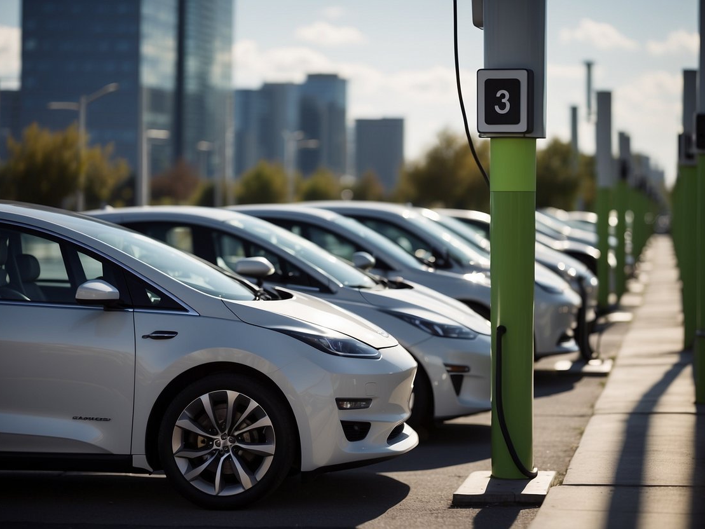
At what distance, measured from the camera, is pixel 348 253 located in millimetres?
10157

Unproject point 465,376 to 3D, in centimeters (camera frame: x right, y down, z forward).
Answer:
(81, 81, 775)

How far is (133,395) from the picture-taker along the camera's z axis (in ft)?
18.4

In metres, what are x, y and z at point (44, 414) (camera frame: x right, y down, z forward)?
(-1.61, 0.78, 5.65)

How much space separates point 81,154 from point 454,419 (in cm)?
4227

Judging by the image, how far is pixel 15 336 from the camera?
222 inches

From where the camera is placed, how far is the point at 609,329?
54.6ft

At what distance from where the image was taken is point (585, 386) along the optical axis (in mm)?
10834

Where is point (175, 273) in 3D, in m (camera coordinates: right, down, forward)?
(-1.00, 0.05, 6.13)

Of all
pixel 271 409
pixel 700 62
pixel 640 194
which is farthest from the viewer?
pixel 640 194

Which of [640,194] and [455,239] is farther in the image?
[640,194]

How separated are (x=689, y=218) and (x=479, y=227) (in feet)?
13.5

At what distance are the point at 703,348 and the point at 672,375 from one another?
6.51 feet

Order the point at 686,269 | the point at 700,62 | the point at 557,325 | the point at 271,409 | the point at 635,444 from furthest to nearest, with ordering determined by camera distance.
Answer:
the point at 686,269 → the point at 557,325 → the point at 700,62 → the point at 635,444 → the point at 271,409

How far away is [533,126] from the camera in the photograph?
19.9ft

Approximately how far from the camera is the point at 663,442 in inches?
293

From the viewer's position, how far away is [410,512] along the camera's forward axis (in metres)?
5.79

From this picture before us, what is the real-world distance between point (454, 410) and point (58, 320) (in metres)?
3.14

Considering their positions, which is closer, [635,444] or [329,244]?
[635,444]

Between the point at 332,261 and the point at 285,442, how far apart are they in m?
3.18

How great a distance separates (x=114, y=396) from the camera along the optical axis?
5.62 m

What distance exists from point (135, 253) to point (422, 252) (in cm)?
586
